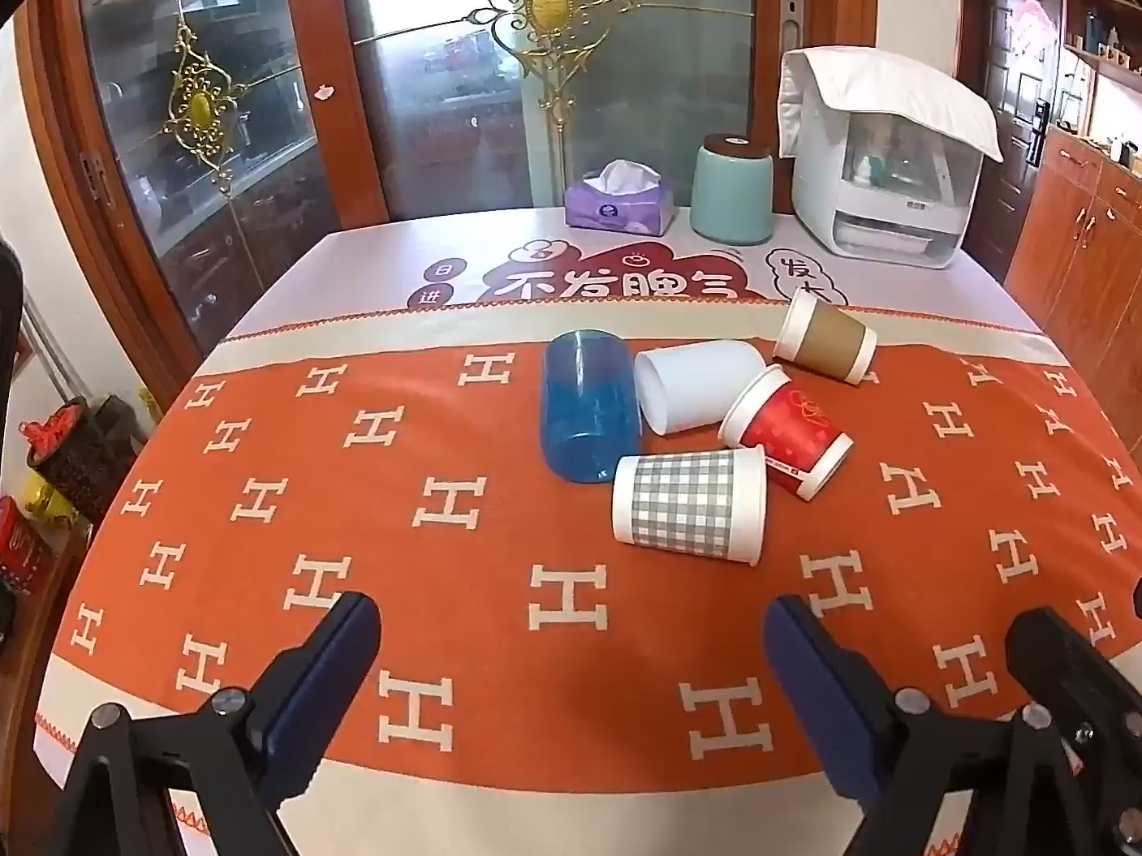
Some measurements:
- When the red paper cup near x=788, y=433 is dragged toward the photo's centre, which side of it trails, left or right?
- Right.
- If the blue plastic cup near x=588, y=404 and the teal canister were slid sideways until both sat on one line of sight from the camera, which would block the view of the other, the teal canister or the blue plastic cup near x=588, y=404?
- The blue plastic cup.
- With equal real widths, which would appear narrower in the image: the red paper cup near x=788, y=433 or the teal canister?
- The teal canister.
